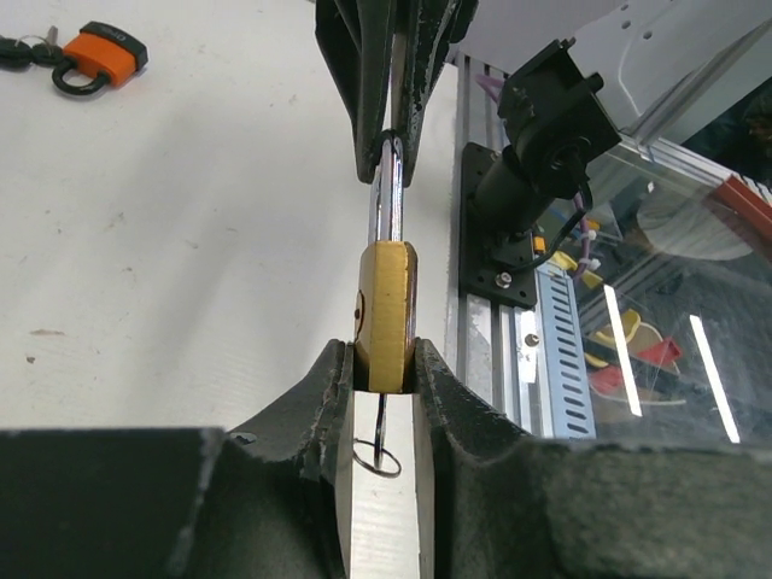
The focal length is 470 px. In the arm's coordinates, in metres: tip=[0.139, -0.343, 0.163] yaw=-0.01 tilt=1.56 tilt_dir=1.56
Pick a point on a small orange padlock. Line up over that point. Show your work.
Small orange padlock: pixel (103, 53)
Where the gripper would land: (297, 483)
Error right in the picture ≈ -0.195 m
Error up in the picture ≈ 0.282 m
Picture right, in the arm's axes = (cos(yaw), sin(yaw)) = (cos(-0.01), sin(-0.01)) = (1.000, -0.010)
Picture up, in the arm's axes = (-sin(yaw), cos(yaw)) = (0.010, 1.000)
Move = error right × picture right + error up × picture up = -0.195 × (1.000, -0.010) + 0.282 × (0.010, 1.000) = (-0.192, 0.284) m
New position = tip + move = (0.139, -0.343) + (-0.192, 0.284) = (-0.053, -0.059) m
Distance to move = √((-0.192)² + 0.284²) = 0.343 m
Lined up already (within 0.02 m)? 0.343 ≥ 0.02, so no
